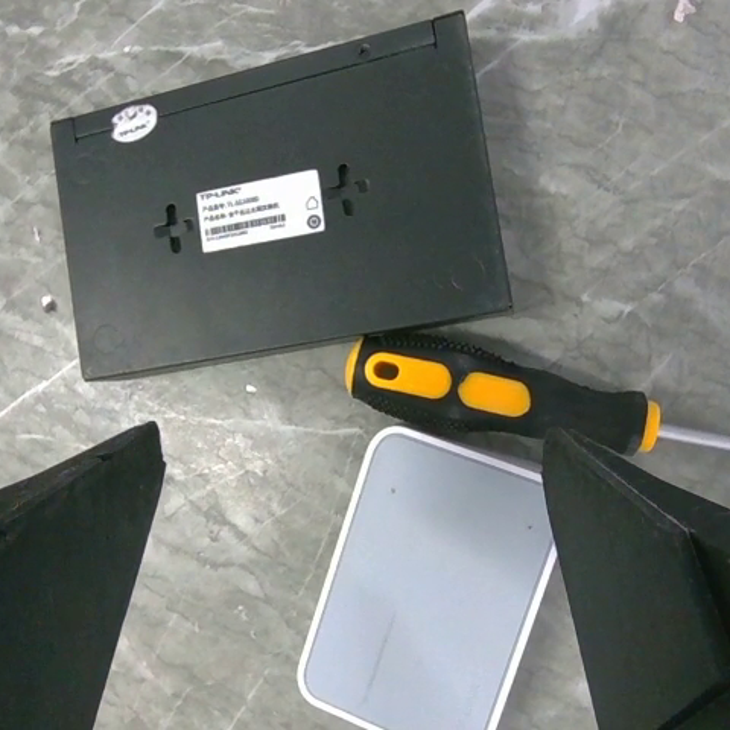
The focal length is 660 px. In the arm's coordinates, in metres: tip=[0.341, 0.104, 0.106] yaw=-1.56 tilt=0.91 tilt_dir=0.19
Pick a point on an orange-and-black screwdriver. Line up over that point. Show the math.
Orange-and-black screwdriver: at (429, 379)
Spot straight below the gripper: (410, 422)
Gap right in the image ≈ 0.008 m
Gap up in the image ≈ 0.014 m
Image right, in the arm's axes = (cos(yaw), sin(yaw)) = (cos(-1.56), sin(-1.56)) = (0.011, -1.000)
Image up, in the arm's axes = (-sin(yaw), cos(yaw)) = (1.000, 0.011)
Move = gap right * image right + gap up * image up = 0.008 * (0.011, -1.000) + 0.014 * (1.000, 0.011) = (0.014, -0.008) m
Goal = tip + move = (0.341, 0.104) + (0.014, -0.008) = (0.355, 0.096) m
Length of the move = sqrt(0.014^2 + (-0.008)^2) = 0.016 m
Lined up before the move (within 0.02 m)? 0.016 < 0.02, so yes
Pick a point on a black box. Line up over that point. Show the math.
Black box: at (282, 221)
Spot straight below the gripper: (410, 422)
Gap right in the image ≈ -0.043 m
Gap up in the image ≈ 0.068 m
Image right, in the arm's axes = (cos(yaw), sin(yaw)) = (cos(-1.56), sin(-1.56)) = (0.011, -1.000)
Image up, in the arm's axes = (-sin(yaw), cos(yaw)) = (1.000, 0.011)
Move = gap right * image right + gap up * image up = -0.043 * (0.011, -1.000) + 0.068 * (1.000, 0.011) = (0.068, 0.044) m
Goal = tip + move = (0.341, 0.104) + (0.068, 0.044) = (0.409, 0.148) m
Length of the move = sqrt(0.068^2 + 0.044^2) = 0.081 m
Lined up before the move (within 0.02 m)? 0.081 >= 0.02, so no
